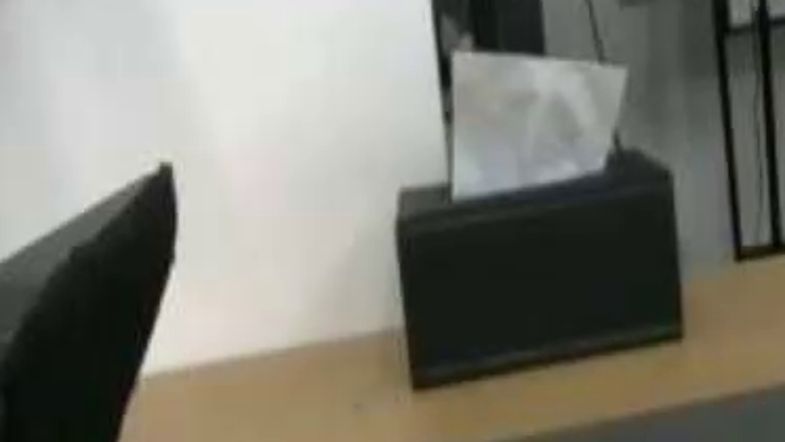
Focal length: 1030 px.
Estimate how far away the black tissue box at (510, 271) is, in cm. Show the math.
Real span: about 19.5 cm
Edges: (402, 291), (676, 242)
Apparent span = sqrt((676 - 402)^2 + (291 - 242)^2) = 278 px
Depth = focal length * real span / apparent span = 1030 * 19.5 / 278 = 72.2 cm
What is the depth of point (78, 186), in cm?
87.0
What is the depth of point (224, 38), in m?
0.86
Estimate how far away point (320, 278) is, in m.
0.89
